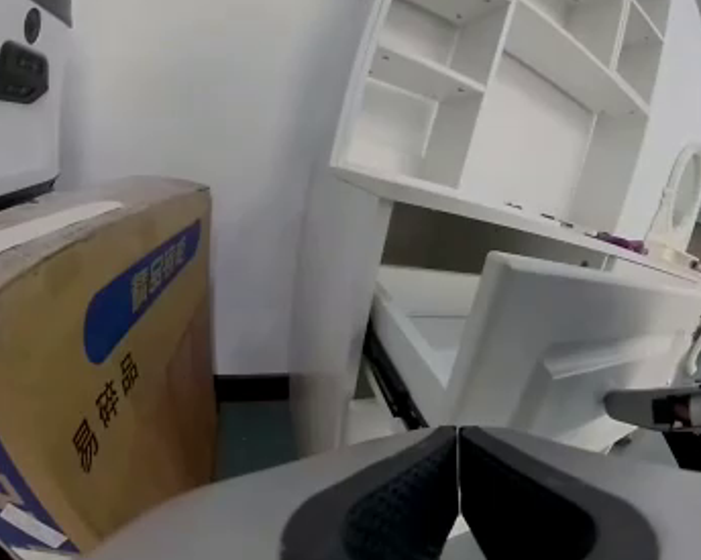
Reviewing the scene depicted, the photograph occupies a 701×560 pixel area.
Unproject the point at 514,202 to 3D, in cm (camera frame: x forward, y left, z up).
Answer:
(94.3, -55.4, 27.8)

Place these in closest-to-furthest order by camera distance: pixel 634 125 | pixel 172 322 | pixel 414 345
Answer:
pixel 414 345, pixel 172 322, pixel 634 125

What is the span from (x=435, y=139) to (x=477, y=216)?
589 millimetres

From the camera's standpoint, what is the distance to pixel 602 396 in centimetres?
18.8

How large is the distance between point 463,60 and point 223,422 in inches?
48.08

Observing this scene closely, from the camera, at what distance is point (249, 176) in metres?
0.754

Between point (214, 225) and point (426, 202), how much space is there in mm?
658

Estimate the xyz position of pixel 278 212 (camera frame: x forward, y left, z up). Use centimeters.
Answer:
(80.3, 18.6, 16.8)

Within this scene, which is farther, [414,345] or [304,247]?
[304,247]

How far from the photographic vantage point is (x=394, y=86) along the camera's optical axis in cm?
74.2

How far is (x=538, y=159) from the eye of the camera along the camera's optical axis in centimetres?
90.6

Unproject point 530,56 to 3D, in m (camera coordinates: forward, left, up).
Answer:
(0.701, -0.494, 0.701)

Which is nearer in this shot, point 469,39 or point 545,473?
point 545,473

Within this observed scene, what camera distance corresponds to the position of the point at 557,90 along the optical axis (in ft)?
2.685

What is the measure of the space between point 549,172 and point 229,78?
3.419 ft

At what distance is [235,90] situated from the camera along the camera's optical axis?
0.672 m

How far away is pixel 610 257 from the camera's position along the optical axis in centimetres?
36.1

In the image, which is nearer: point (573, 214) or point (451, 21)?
point (451, 21)

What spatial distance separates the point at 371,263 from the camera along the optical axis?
291 millimetres

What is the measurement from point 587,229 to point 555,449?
119.5 cm

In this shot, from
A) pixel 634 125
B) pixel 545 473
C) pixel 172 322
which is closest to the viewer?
pixel 545 473

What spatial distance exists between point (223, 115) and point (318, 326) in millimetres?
551

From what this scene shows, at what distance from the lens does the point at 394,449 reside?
0.298ft
